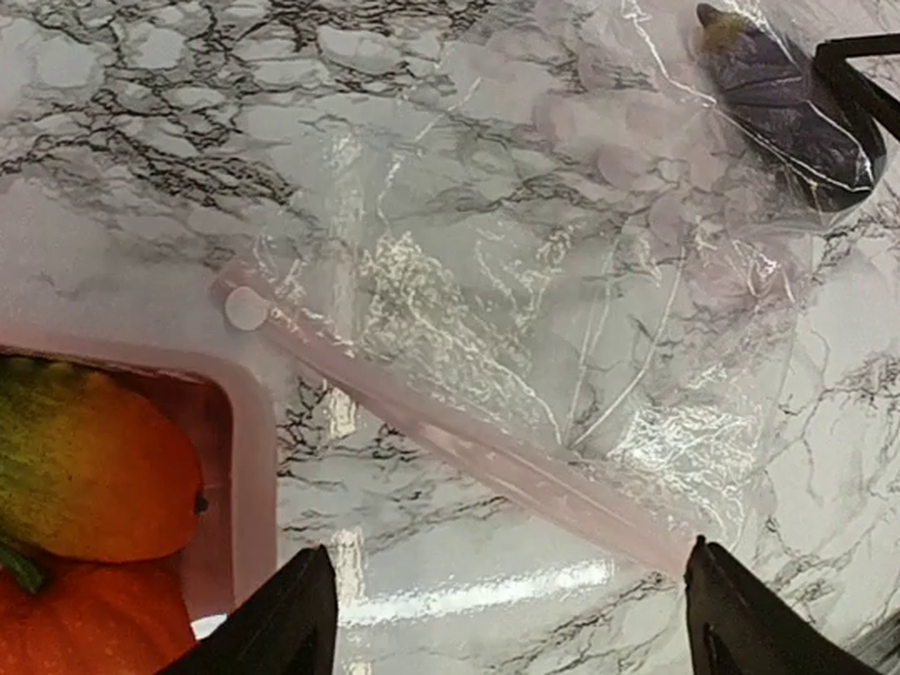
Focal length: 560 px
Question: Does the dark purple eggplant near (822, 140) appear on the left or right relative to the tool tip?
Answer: right

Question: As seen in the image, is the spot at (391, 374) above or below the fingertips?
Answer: above

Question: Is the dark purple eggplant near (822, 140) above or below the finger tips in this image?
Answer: above

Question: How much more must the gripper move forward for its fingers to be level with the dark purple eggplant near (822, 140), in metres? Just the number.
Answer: 0.219

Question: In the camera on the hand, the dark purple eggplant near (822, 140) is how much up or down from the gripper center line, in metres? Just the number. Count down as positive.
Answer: -0.050

